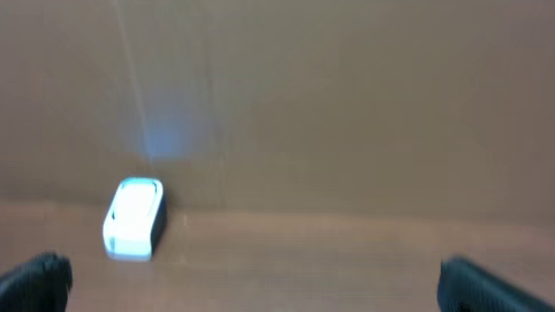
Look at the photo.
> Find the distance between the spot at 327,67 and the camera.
approximately 60.1 cm
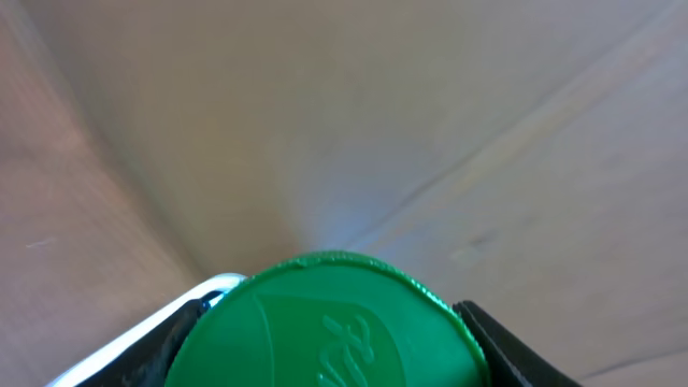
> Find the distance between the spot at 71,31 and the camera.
approximately 36.3 cm
